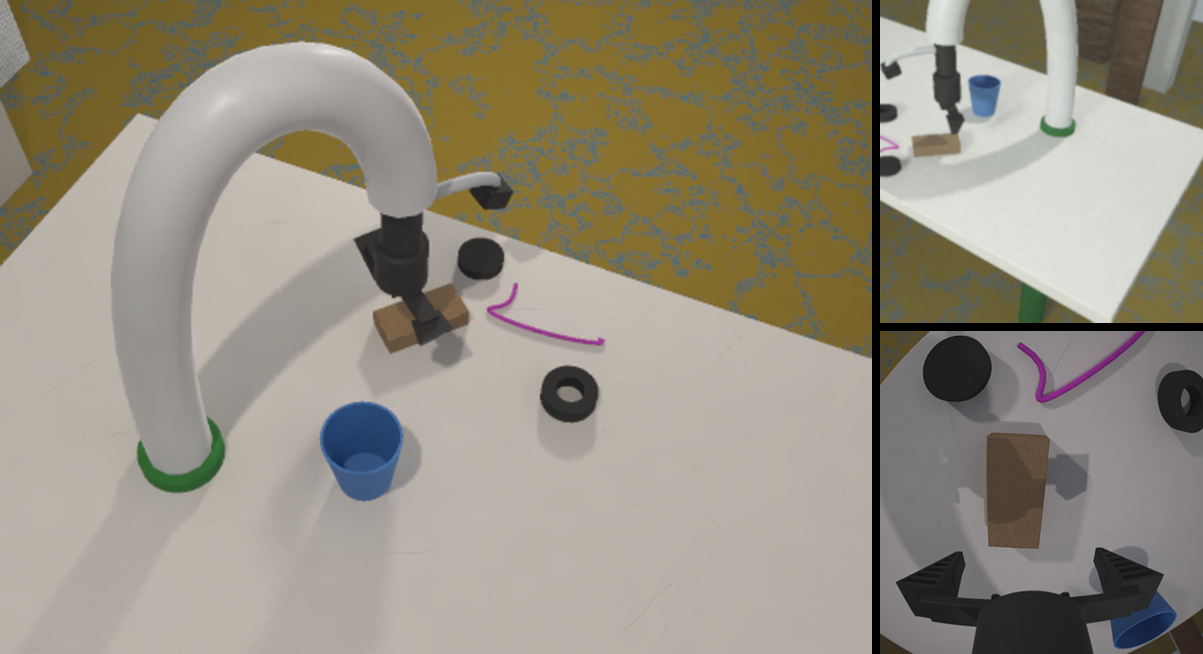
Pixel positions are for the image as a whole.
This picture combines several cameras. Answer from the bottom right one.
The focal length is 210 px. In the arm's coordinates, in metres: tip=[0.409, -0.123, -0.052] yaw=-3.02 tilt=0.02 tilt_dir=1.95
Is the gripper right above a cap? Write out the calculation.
Cap: pixel (957, 369)
Where the gripper would land: (1028, 531)
Offset right in the image ≈ -0.054 m
Offset up in the image ≈ 0.141 m
Image right, in the arm's axes = (cos(yaw), sin(yaw)) = (cos(-3.02), sin(-3.02)) = (-0.993, -0.121)
Image up, in the arm's axes = (-sin(yaw), cos(yaw)) = (0.121, -0.993)
Move = offset right × image right + offset up × image up = -0.054 × (-0.993, -0.121) + 0.141 × (0.121, -0.993) = (0.071, -0.133) m
New position = tip + move = (0.409, -0.123) + (0.071, -0.133) = (0.480, -0.256) m
Length of the move = √(0.071² + (-0.133)²) = 0.151 m
Lined up (within 0.02 m)? 0.151 ≥ 0.02, so no
